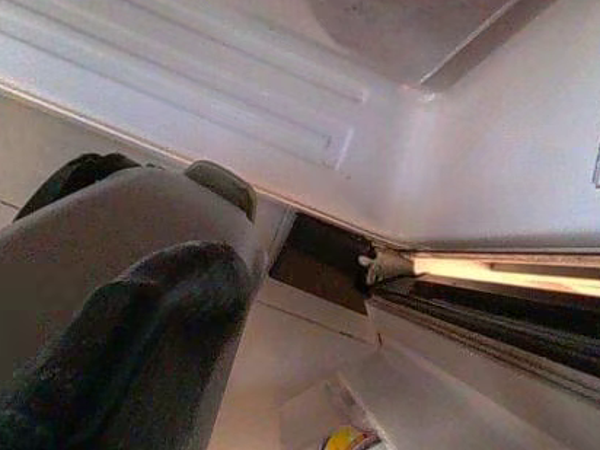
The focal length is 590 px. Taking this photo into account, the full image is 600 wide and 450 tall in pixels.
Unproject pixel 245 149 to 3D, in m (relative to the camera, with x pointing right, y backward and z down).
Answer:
(-0.039, -0.443, -0.056)

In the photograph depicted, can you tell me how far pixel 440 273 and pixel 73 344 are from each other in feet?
1.09

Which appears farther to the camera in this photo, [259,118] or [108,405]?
[259,118]

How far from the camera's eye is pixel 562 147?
23.5 centimetres

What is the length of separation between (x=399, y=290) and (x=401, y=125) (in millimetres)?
125

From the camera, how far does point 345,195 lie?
0.45m

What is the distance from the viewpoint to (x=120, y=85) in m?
0.44

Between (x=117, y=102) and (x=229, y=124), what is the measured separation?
81 millimetres

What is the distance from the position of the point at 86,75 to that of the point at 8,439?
417 millimetres

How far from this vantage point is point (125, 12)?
425mm

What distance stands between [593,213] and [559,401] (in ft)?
0.22

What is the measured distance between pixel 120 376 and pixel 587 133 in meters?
0.20

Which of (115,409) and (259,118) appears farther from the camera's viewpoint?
(259,118)

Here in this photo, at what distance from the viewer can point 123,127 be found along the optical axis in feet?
1.46

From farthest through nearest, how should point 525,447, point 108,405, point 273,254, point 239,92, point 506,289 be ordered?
point 273,254
point 239,92
point 506,289
point 525,447
point 108,405

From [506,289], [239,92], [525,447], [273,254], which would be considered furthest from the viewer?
[273,254]

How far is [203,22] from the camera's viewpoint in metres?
0.43

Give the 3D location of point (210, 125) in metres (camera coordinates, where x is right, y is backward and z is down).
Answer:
(-0.064, -0.439, -0.072)

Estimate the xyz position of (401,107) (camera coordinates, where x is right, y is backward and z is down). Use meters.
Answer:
(0.075, -0.434, -0.087)

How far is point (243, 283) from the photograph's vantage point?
4.31 inches

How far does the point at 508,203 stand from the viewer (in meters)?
0.29

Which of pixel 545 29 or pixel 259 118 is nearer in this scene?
pixel 545 29

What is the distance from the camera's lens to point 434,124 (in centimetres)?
42.9
